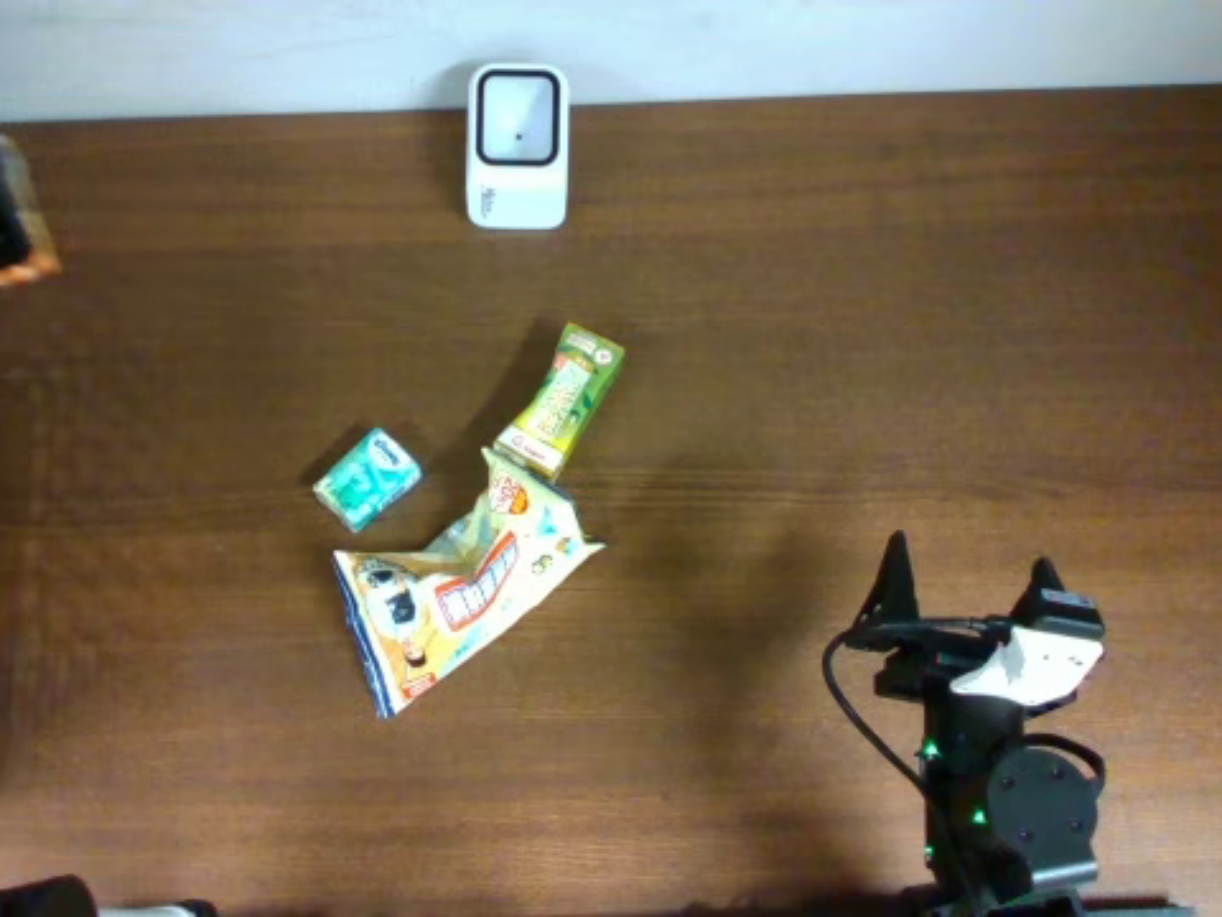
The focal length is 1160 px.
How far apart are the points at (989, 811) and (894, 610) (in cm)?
14.1
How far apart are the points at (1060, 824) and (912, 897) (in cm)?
15.2
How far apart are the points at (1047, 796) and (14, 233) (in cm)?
58.0
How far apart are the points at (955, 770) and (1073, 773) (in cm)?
8.5
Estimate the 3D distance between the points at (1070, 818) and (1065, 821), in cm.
0.3
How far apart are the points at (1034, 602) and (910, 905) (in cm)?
21.0
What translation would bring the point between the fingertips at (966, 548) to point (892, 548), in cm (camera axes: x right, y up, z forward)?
-5.3, 0.1, -1.3
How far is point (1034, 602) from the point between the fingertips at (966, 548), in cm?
5.6
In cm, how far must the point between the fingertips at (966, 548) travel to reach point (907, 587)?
7.3
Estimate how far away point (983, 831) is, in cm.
60.8
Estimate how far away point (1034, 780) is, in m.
0.60
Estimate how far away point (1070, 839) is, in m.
0.59
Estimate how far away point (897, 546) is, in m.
0.74
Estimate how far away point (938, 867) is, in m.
0.69
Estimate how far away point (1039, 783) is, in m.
0.60
